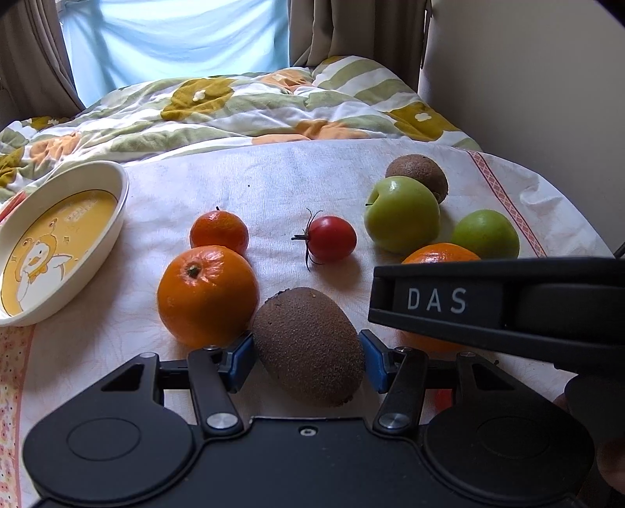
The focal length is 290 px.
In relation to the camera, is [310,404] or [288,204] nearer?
[310,404]

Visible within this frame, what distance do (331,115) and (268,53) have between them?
2.662ft

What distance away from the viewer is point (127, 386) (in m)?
0.079

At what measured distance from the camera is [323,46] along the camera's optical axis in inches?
35.84

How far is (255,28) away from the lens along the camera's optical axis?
1.006 meters

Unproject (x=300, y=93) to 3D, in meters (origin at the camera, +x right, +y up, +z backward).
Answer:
(-0.024, 0.558, -0.794)

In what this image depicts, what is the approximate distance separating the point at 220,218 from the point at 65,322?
147 mm

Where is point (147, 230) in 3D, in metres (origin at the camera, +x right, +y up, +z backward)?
(-0.135, 0.034, -0.218)

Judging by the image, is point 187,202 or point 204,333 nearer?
point 204,333

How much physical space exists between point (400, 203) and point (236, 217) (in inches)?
4.28

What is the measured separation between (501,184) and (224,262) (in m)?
0.310

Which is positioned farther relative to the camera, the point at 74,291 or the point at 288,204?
the point at 288,204

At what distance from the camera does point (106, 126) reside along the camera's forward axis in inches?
28.59

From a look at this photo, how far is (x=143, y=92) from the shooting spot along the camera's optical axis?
826mm

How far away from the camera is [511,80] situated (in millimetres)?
600

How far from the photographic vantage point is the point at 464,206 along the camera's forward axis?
250 millimetres

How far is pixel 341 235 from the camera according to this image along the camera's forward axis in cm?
19.0

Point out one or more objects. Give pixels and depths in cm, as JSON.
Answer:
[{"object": "fuzzy brown oval kiwi", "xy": [311, 346], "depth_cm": 12.1}, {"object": "large round orange", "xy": [207, 295], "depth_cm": 13.6}, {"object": "small mandarin", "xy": [220, 233], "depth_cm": 17.7}, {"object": "red cherry tomato", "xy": [330, 238], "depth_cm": 18.9}]
